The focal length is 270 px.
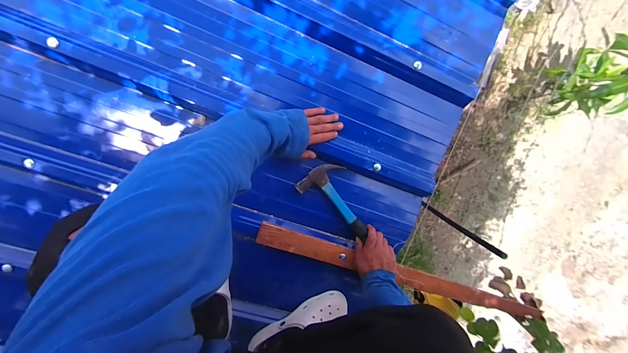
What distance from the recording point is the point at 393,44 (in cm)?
62.2

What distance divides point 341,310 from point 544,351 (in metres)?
0.648

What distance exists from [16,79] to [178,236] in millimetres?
632

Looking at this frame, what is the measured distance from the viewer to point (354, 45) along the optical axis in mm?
607

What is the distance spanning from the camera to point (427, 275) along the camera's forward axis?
0.744m

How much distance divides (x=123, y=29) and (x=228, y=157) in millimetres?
443

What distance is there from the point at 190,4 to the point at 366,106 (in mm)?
444

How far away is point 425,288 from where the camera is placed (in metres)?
0.751

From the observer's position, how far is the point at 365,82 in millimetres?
652

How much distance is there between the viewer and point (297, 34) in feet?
1.984

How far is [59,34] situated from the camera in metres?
0.530

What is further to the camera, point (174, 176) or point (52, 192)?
point (52, 192)

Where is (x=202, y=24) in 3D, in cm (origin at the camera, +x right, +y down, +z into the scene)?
(-23.8, -32.4, 57.1)

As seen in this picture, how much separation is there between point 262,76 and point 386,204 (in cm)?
44.3

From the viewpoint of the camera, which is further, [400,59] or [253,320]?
[253,320]

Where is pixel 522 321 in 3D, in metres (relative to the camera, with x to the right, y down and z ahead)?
(0.663, 0.459, 0.851)

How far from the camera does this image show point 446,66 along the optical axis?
660mm

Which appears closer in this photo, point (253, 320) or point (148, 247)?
point (148, 247)

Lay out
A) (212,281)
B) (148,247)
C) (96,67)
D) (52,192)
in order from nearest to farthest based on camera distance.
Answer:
(148,247)
(212,281)
(96,67)
(52,192)

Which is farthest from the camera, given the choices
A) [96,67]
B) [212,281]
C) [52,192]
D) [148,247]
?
[52,192]

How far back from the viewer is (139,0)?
0.545 meters

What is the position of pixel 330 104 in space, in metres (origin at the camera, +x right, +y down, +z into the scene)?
(0.039, -0.173, 0.645)

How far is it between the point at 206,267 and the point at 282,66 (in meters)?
0.485
